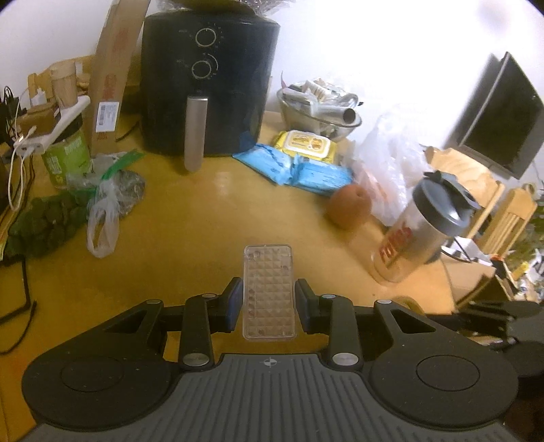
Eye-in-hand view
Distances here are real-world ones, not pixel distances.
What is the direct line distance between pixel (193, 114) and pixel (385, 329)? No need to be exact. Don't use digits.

thirty-seven centimetres

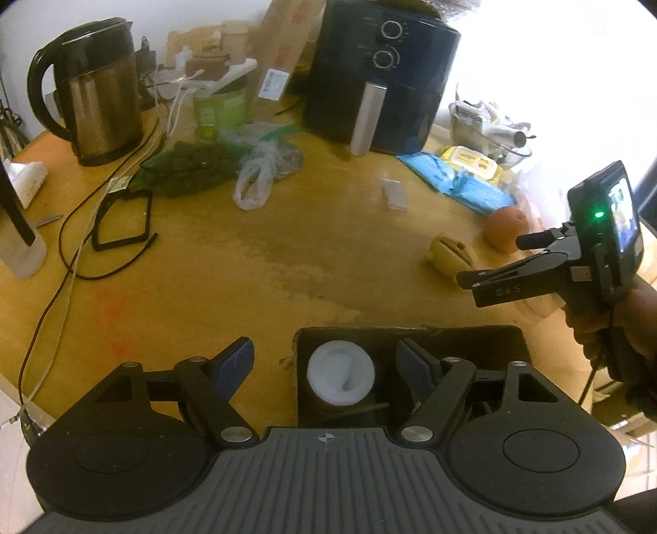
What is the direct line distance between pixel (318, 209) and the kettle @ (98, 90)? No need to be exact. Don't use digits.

forty-three centimetres

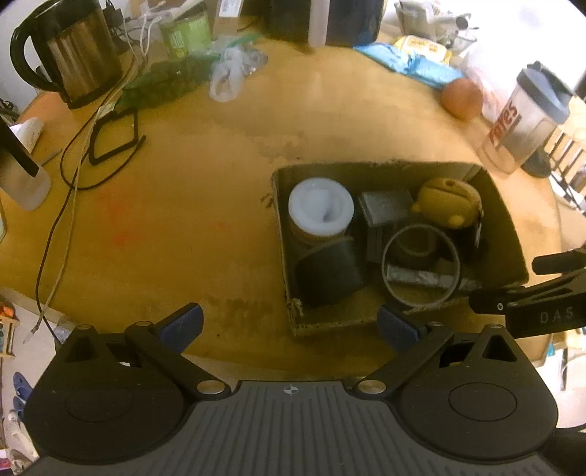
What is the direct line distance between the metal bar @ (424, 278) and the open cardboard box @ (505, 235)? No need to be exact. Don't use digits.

ten centimetres

